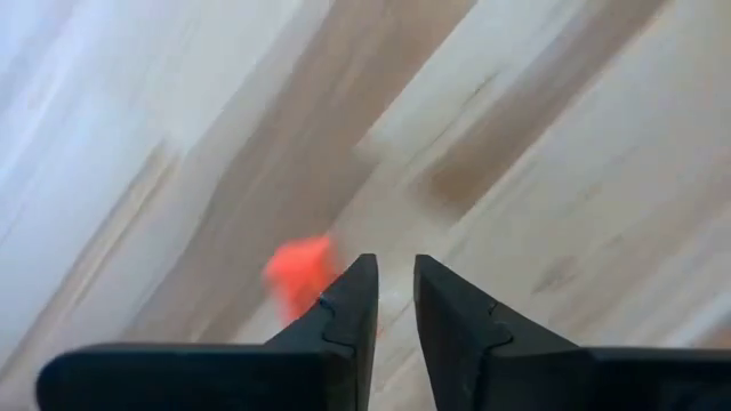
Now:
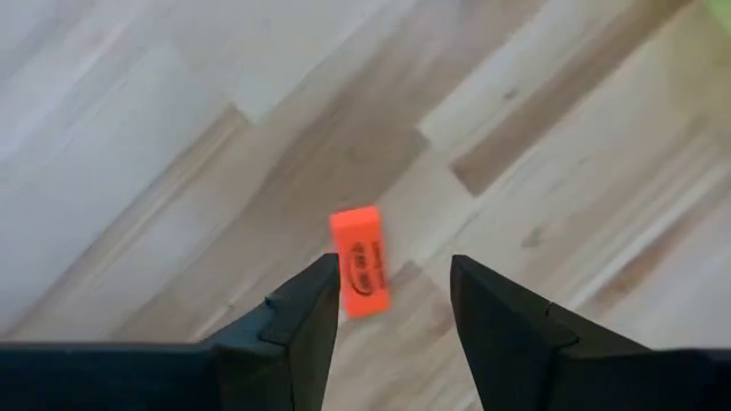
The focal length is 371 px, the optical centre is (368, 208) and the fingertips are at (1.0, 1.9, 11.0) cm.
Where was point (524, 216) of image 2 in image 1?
[533, 250]
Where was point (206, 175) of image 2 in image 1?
[140, 222]
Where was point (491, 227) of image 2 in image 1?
[486, 263]
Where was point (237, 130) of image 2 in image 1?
[168, 168]
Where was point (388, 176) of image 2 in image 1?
[340, 199]
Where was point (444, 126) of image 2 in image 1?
[405, 126]
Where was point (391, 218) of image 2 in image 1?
[350, 249]
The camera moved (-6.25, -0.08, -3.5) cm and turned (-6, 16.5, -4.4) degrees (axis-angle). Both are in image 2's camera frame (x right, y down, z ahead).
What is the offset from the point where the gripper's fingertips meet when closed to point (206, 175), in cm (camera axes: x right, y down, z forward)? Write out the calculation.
Same point in image 1: (140, 222)
Lens distortion: small
With the camera's turn undone = (140, 222) rotated by (6, -16.5, 4.4) degrees = (-46, 154)
Disparity in x = -46 - 206 = -252 px
Pixels from centre = -46 - 368 = -414 px
Depth = (focal length * move right - pixels from centre * move ahead) / disparity = (371 * (-6.25) - (-414) * (-3.5)) / (-252) = (-2318.75 - 1449) / (-252) = -3767.75 / (-252) = 15.0 cm
Right of the camera = (x - centre x) * depth / focal length = (206 - 368) * 15.0 / 371 = -6.5 cm
Down from the camera = (y - centre y) * depth / focal length = (175 - 208) * 15.0 / 371 = -1.3 cm
From the fingertips = (right, down, depth) - fingertips = (-6.5, -1.3, 15.0) - (1.0, 1.9, 11.0) = (-7.5, -3.2, 4.0) cm
Between the fingers? no
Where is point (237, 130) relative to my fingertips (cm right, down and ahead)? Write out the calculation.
Same point in image 1: (168, 168)
Lens distortion: small
With the camera's turn undone = (168, 168) rotated by (6, -16.5, 4.4) degrees = (-1, 89)
Disparity in x = -1 - 237 = -238 px
Pixels from centre = -1 - 368 = -369 px
Depth = (focal length * move right - pixels from centre * move ahead) / disparity = (371 * (-6.25) - (-369) * (-3.5)) / (-238) = (-2318.75 - 1291.5) / (-238) = -3610.25 / (-238) = 15.2 cm
Right of the camera = (x - centre x) * depth / focal length = (237 - 368) * 15.2 / 371 = -5.4 cm
Down from the camera = (y - centre y) * depth / focal length = (130 - 208) * 15.2 / 371 = -3.2 cm
From the fingertips = (right, down, depth) - fingertips = (-5.4, -3.2, 15.2) - (1.0, 1.9, 11.0) = (-6.4, -5.1, 4.2) cm
Between the fingers? no
